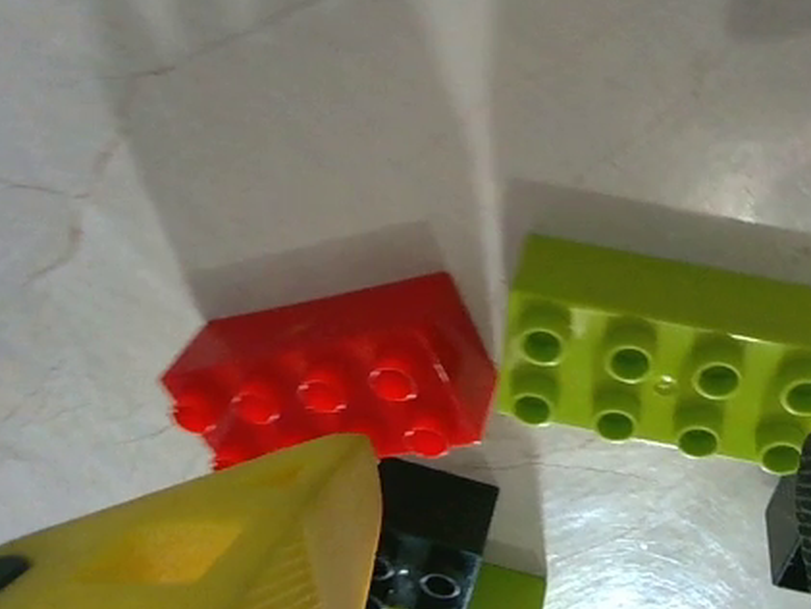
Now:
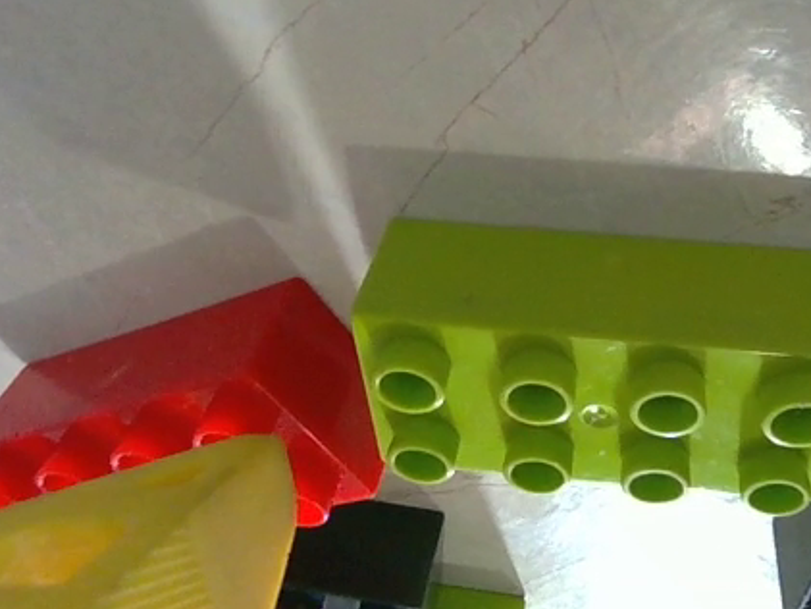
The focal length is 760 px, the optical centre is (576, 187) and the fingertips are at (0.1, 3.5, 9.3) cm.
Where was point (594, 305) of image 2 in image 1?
[671, 303]
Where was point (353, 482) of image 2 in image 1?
[466, 427]
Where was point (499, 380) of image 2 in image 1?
[604, 348]
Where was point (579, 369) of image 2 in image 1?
[660, 345]
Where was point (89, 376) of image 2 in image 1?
[274, 329]
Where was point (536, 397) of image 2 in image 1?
[631, 360]
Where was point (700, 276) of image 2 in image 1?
[742, 294]
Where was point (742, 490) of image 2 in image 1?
[758, 451]
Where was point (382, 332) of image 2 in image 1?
[526, 304]
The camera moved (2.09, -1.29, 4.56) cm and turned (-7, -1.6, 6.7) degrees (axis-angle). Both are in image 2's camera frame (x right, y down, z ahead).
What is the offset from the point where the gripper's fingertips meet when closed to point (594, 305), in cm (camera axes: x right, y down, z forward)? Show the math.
In image 1: (671, 303)
Lens distortion: small
Corrected for the turn = (671, 303) rotated by (7, 1.6, -6.7) degrees = (699, 197)
Parallax in y = 197 − 305 = -108 px
Pixels from centre = 197 − 187 = 10 px
Depth = (focal length × move down − pixels from centre × move ahead) / parallax = (760 × (-1.29) − 10 × 4.56) / (-108) = (-980.4 − 45.6) / (-108) = -1026 / (-108) = 9.5 cm
Right of the camera = (x − centre x) × depth / focal length = (594 − 576) × 9.5 / 760 = 0.2 cm
Down from the camera = (y − centre y) × depth / focal length = (305 − 187) × 9.5 / 760 = 1.5 cm
Offset = (right, down, depth) − fingertips = (0.2, 1.5, 9.5) − (0.1, 3.5, 9.3) = (0.1, -2.0, 0.2) cm
Between the fingers? maybe
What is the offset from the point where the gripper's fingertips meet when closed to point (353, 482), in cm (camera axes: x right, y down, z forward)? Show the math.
In image 1: (466, 427)
Lens distortion: small
Corrected for the turn = (466, 427) rotated by (7, 1.6, -6.7) degrees = (513, 337)
Parallax in x = 513 − 353 = 160 px
Pixels from centre = 513 − 576 = -63 px
Depth = (focal length × move right − pixels from centre × move ahead) / parallax = (760 × 2.09 − (-63) × 4.56) / 160 = (1588.4 − (-287.28)) / 160 = 1875.68 / 160 = 11.7 cm
Right of the camera = (x − centre x) × depth / focal length = (353 − 576) × 11.7 / 760 = -3.4 cm
Down from the camera = (y − centre y) × depth / focal length = (482 − 187) × 11.7 / 760 = 4.5 cm
Offset = (right, down, depth) − fingertips = (-3.4, 4.5, 11.7) − (0.1, 3.5, 9.3) = (-3.5, 1.0, 2.4) cm
Between the fingers? no
